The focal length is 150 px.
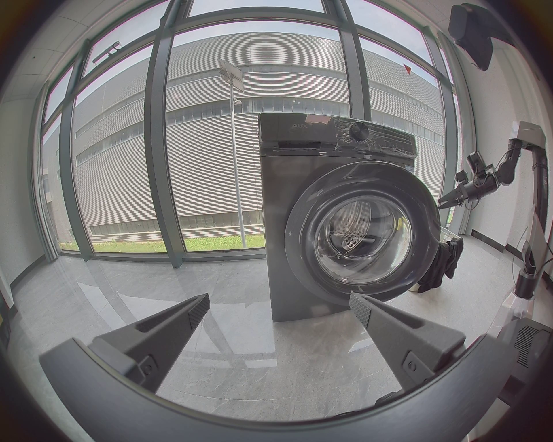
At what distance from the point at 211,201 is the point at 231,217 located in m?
0.20

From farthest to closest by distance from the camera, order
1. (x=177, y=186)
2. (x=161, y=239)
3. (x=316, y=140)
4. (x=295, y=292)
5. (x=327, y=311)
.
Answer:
(x=161, y=239), (x=177, y=186), (x=327, y=311), (x=295, y=292), (x=316, y=140)

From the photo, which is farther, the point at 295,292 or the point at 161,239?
the point at 161,239

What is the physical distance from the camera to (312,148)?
1.252 ft

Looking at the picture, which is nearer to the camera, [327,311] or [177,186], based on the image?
[327,311]

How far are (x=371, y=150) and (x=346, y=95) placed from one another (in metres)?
0.92

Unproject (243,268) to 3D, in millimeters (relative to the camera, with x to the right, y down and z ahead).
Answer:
(-241, 352, 1060)

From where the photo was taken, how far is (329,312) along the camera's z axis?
2.074 ft

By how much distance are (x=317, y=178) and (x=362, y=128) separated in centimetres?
21.6

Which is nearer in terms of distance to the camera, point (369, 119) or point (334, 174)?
point (334, 174)

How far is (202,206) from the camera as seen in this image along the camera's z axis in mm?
1075

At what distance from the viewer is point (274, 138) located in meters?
0.36

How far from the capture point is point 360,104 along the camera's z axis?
0.80 meters

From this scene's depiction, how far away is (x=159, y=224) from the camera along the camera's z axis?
918 millimetres

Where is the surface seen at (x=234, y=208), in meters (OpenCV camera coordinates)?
(-0.319, -0.092, 1.105)

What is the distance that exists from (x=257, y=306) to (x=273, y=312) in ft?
0.59

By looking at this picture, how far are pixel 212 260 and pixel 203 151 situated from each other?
84.2 centimetres

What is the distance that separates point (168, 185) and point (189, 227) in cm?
36.9

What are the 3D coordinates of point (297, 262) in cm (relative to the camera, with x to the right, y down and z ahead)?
(6.7, 13.4, 46.6)

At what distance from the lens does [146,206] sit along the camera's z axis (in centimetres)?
101.0

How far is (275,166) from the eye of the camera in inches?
15.50

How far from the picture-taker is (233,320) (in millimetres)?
648

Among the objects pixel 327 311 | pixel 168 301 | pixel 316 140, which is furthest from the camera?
pixel 168 301
